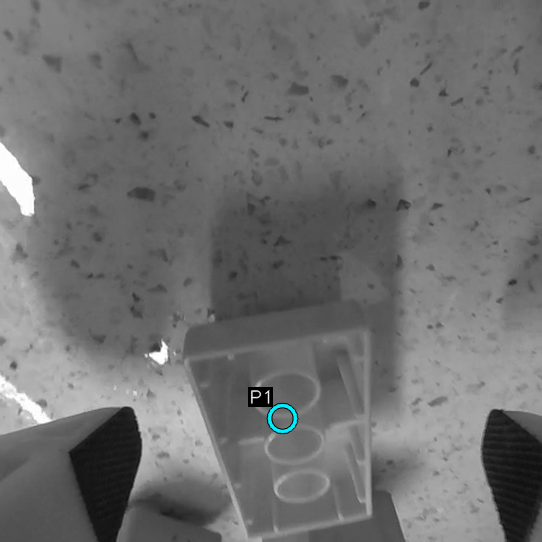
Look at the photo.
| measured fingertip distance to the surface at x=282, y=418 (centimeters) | 0.9 |
